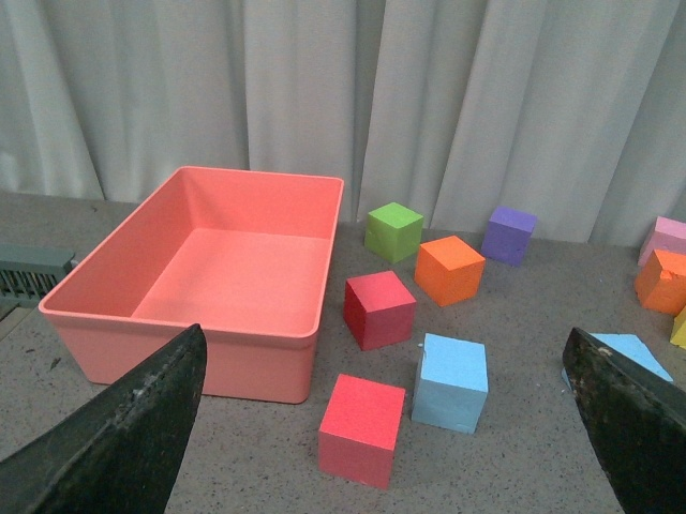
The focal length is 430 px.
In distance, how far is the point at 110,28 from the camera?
0.629 metres

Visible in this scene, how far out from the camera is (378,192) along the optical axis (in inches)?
27.87

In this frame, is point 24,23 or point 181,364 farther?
point 24,23

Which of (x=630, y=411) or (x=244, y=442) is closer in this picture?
(x=630, y=411)

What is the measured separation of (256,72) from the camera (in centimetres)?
62.8

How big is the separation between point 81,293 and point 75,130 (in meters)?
0.429

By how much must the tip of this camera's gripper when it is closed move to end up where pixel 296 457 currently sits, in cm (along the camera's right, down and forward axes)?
(-5.1, 15.4, 27.6)

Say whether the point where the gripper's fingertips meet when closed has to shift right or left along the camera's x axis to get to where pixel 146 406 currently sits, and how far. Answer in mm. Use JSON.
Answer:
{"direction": "left", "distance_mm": 44}

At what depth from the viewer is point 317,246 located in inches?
26.10

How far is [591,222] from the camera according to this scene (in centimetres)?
70.4

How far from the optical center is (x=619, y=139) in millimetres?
624

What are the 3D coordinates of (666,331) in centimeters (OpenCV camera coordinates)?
(41.8, 8.8, 54.7)

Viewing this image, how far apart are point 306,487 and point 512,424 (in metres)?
0.208

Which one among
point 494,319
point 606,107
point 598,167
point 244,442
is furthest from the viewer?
point 598,167

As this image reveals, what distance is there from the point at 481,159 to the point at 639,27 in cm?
24.4

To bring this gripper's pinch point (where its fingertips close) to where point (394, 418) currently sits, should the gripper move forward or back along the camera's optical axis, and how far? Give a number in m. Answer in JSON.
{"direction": "forward", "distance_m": 0.244}

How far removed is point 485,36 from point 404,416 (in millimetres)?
485

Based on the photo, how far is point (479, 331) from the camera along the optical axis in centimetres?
52.5

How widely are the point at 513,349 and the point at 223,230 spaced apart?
462mm

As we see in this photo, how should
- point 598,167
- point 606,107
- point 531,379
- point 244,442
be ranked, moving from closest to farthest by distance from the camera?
point 244,442
point 531,379
point 606,107
point 598,167

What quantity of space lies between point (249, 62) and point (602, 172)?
1.840 ft

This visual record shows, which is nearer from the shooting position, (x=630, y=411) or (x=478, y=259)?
(x=630, y=411)

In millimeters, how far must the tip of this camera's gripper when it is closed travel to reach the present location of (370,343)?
387

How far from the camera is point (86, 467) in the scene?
0.197 ft

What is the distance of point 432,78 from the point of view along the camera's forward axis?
0.620 meters

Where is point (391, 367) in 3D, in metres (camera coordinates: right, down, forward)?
(0.054, 0.115, 0.469)

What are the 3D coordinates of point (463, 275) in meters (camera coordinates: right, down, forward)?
(0.155, 0.016, 0.546)
